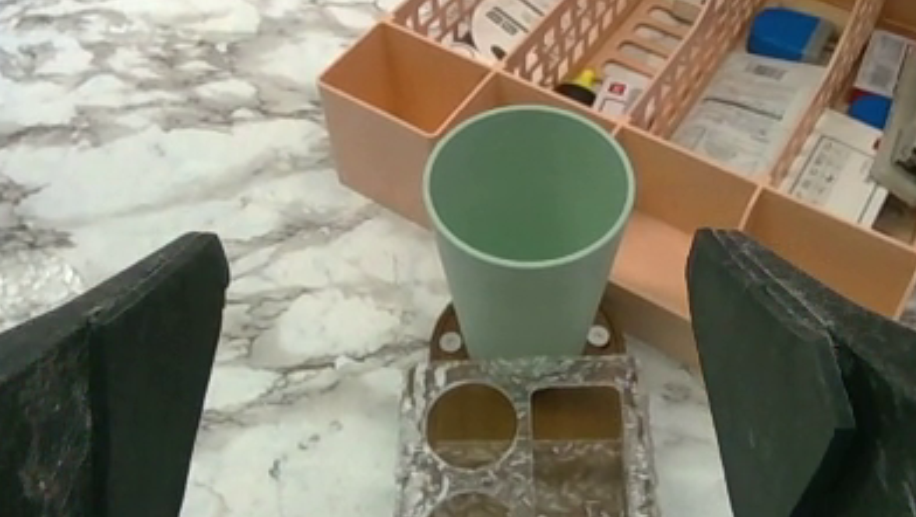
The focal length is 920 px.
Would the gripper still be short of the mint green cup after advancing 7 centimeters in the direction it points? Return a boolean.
true
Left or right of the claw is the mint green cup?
right
